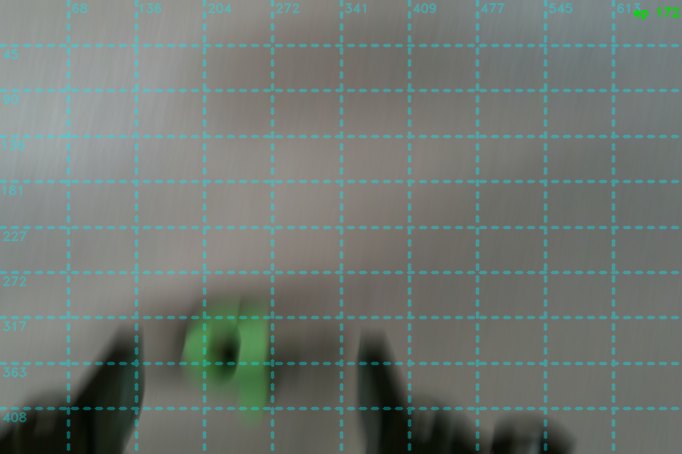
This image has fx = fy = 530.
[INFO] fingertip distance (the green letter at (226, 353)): 1.1 cm
